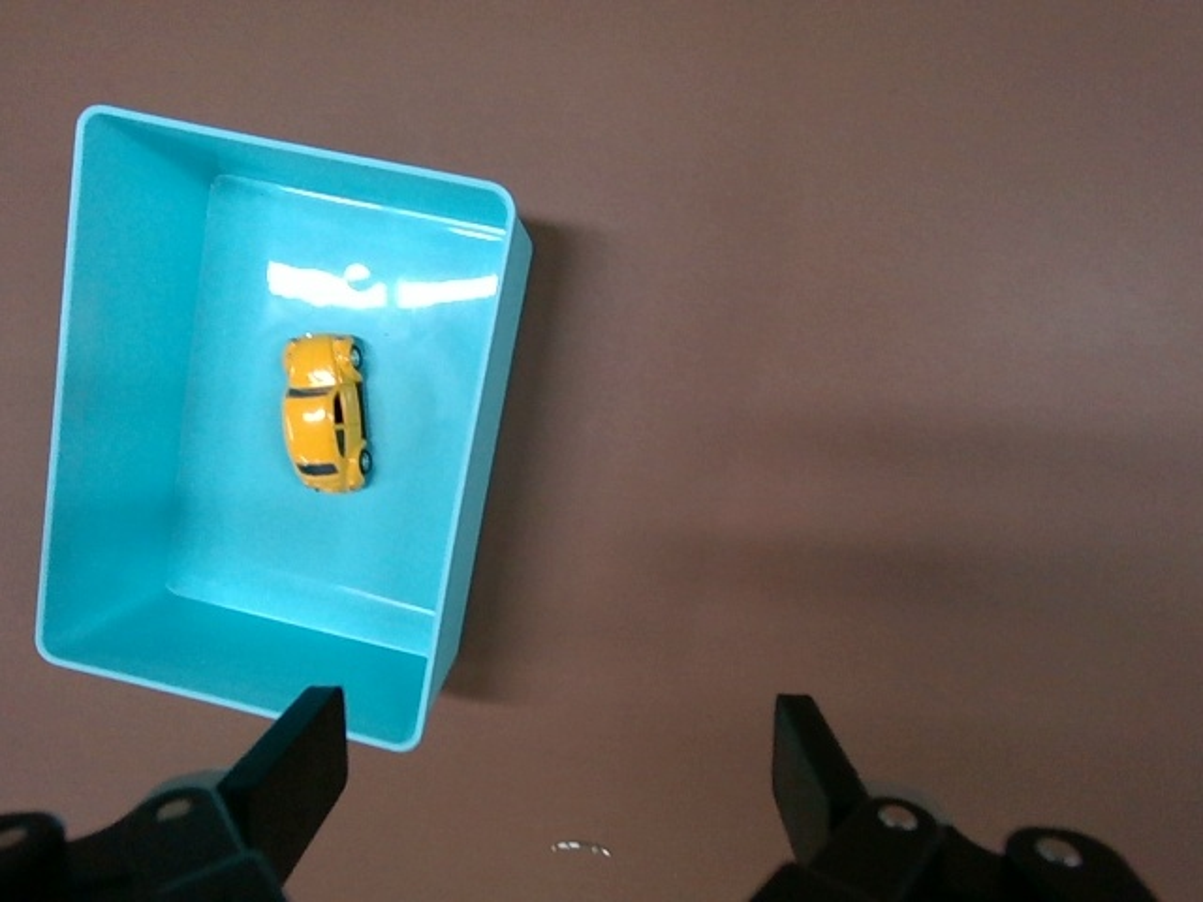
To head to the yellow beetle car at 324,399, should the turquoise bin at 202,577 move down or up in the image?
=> Up.
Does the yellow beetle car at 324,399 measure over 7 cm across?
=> Nope.
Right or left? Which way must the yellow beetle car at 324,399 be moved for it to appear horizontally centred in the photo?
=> Right.
